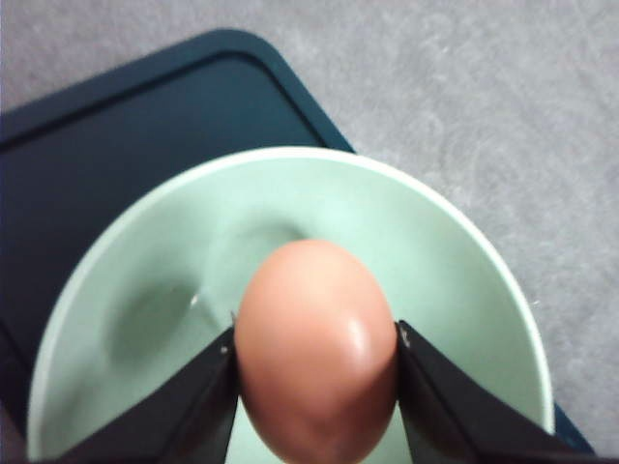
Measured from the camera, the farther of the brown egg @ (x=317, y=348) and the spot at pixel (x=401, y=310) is the spot at pixel (x=401, y=310).
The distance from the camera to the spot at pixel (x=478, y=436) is 7.4cm.
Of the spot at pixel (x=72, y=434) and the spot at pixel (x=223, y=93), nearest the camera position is the spot at pixel (x=72, y=434).
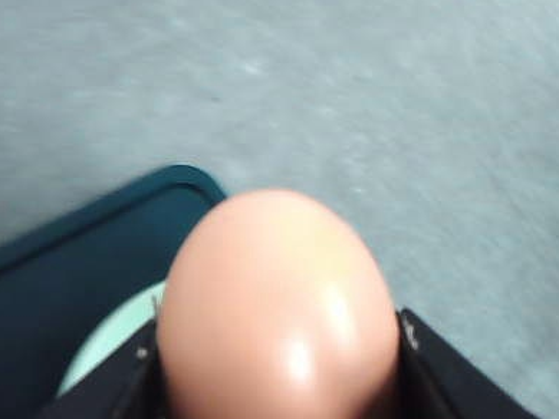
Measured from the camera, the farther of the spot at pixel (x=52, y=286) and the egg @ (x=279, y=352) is the spot at pixel (x=52, y=286).
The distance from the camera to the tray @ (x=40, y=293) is 33.7cm.
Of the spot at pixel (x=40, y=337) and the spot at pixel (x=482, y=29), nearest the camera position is the spot at pixel (x=40, y=337).
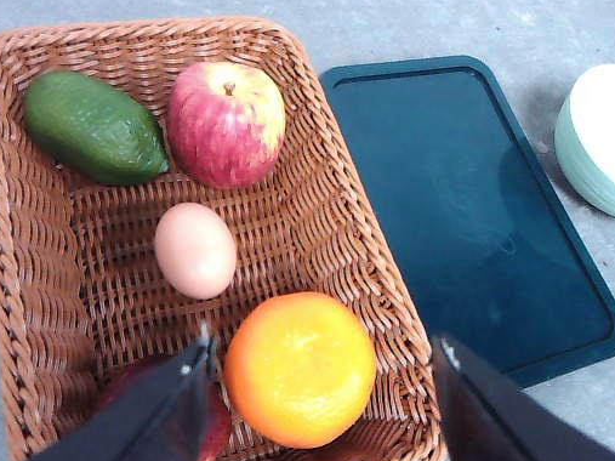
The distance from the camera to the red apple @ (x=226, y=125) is 30.8cm.
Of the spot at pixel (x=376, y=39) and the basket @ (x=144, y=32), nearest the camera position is the basket @ (x=144, y=32).
